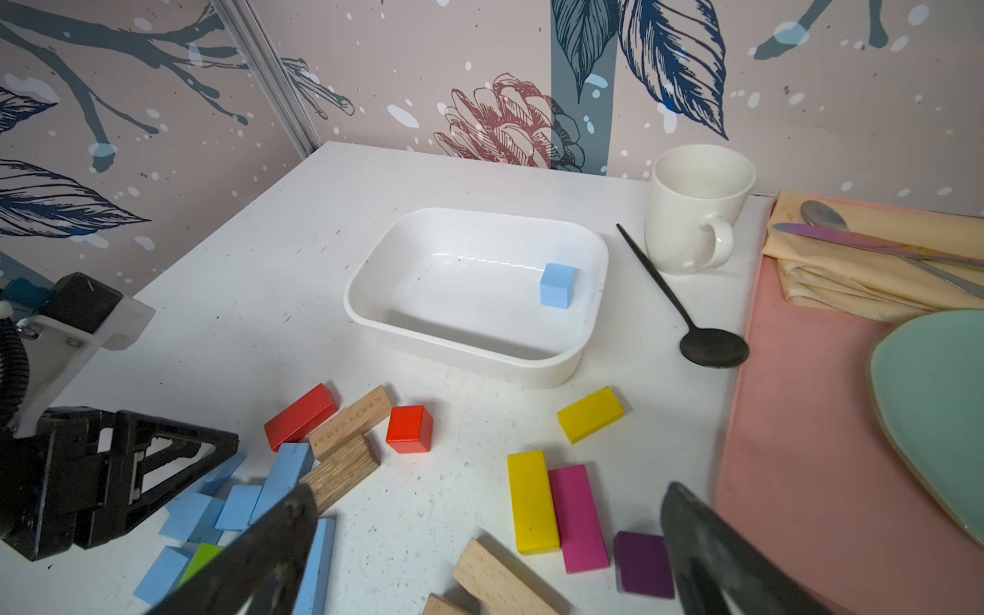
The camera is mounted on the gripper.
With the camera turning rightward, would whatever is at the centre of the current view leave the shot earlier or later than the white cup?
earlier
If the wrist camera were remounted upside down, on which side of the gripper would the blue block at 558,274 show up in its photos, right or left?
left
If the camera panned left, would the white cup's distance from the centre of the view grow?
yes
